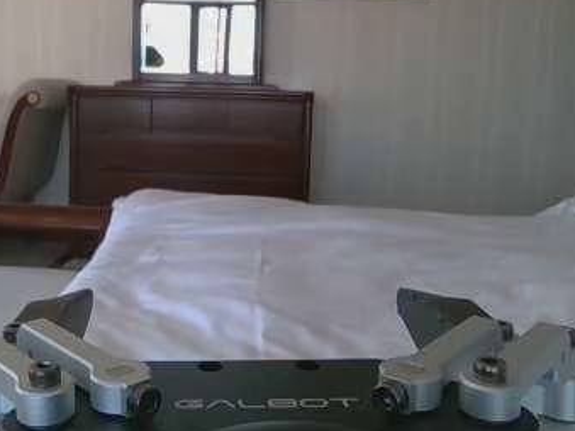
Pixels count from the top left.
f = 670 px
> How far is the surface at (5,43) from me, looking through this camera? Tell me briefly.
About 3.41 meters.
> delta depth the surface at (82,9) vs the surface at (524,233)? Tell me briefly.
Just about 1.93 meters.
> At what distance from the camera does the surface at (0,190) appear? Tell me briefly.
2.84 meters or so.
